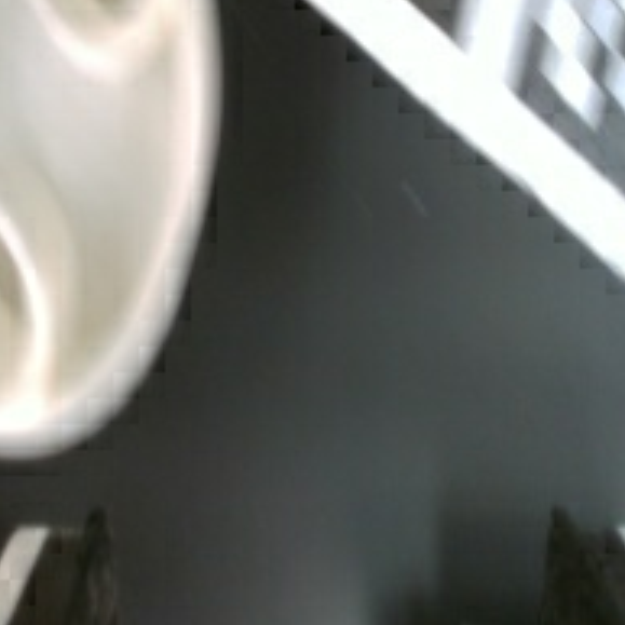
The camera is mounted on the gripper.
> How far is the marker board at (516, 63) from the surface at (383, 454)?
About 7.5 centimeters
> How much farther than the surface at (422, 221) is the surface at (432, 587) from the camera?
About 2.5 centimeters
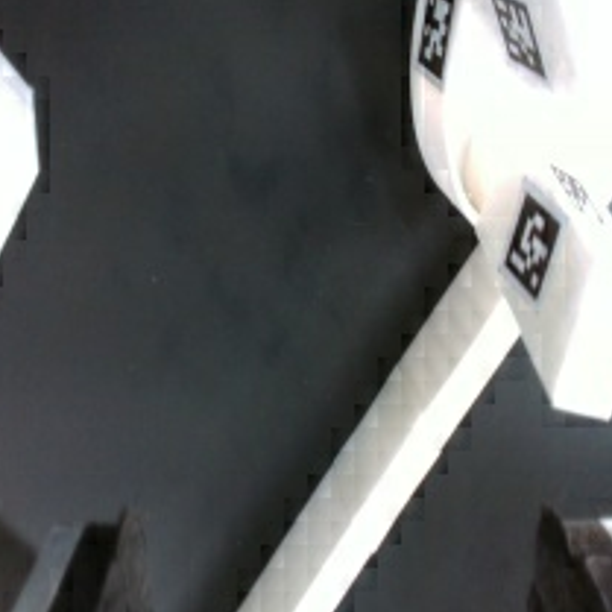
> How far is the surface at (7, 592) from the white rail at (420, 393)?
About 22.2 centimeters
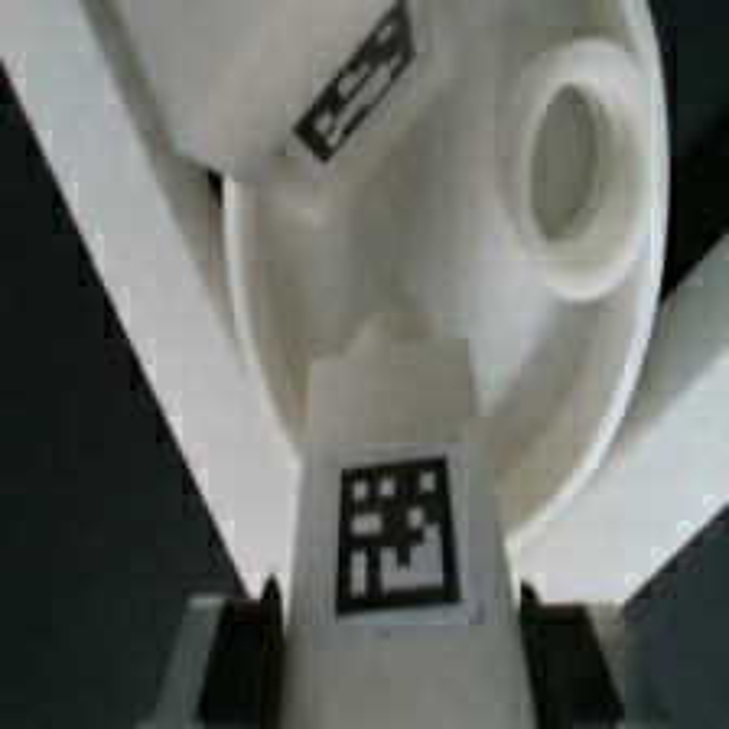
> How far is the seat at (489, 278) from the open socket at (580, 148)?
About 3.0 centimeters
